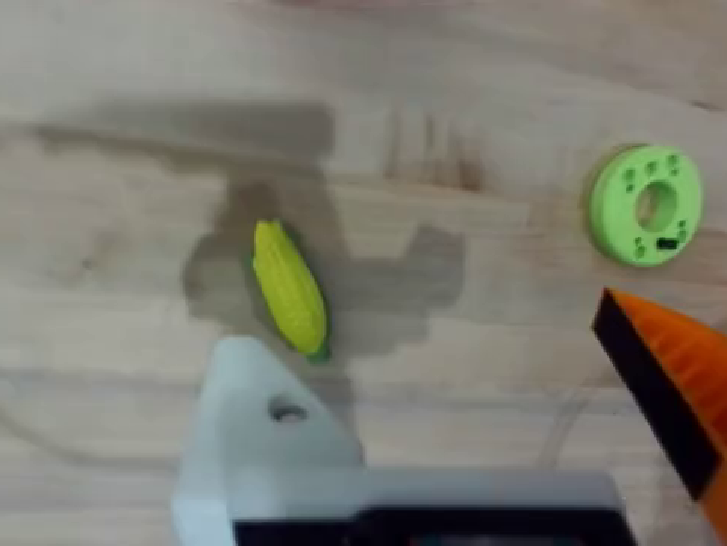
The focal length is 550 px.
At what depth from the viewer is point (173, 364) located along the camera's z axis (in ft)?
1.145

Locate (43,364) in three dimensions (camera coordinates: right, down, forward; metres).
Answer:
(-0.192, 0.055, 0.328)

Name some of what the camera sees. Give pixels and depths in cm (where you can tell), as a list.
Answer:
- bare white holder [258,433]
- vegetable [290,285]: 33.2 cm

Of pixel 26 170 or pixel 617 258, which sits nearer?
pixel 26 170

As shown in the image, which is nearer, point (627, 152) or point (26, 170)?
point (26, 170)

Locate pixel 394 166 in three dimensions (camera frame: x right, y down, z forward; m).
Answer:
(0.021, -0.071, 0.367)

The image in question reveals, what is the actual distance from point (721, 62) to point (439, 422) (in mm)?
347

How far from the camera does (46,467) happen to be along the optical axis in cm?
33.7

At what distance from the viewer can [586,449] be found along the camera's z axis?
1.481 feet

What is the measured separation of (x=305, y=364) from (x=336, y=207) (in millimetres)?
108

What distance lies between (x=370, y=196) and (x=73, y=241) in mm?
183

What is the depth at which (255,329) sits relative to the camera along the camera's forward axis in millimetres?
360

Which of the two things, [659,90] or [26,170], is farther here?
[659,90]

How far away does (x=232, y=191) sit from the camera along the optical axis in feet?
1.119

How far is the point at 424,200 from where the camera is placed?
0.378 m

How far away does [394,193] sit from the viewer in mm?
371

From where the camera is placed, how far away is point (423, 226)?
38.1 cm

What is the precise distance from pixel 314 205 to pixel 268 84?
0.078 m
